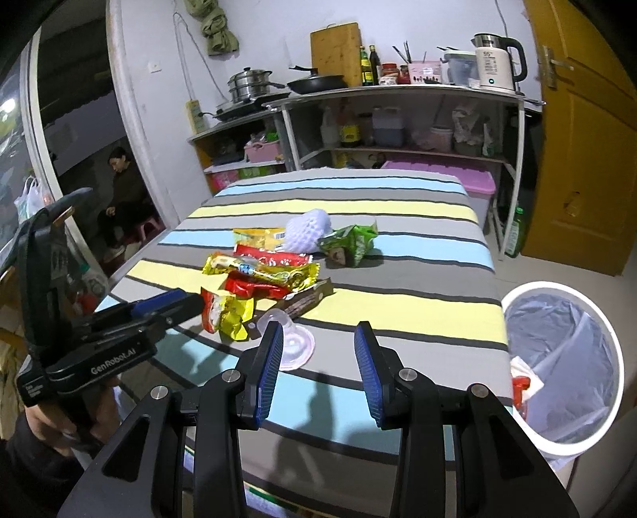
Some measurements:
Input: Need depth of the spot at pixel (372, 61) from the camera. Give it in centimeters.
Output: 90.9 cm
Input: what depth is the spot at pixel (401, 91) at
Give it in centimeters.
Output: 73.5 cm
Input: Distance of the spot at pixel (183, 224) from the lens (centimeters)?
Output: 48.9 cm
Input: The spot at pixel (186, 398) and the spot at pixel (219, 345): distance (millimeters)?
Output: 168 mm
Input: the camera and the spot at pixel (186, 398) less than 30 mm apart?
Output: no
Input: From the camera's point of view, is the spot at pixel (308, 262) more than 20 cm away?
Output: yes
